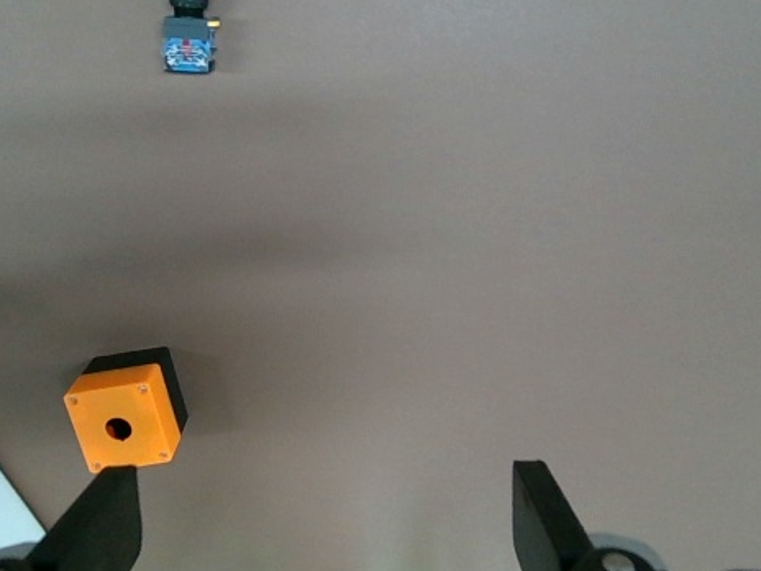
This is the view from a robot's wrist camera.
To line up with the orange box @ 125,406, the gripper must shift left.
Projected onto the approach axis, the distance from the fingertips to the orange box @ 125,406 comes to 0.344 metres.
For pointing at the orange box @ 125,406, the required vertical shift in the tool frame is down.
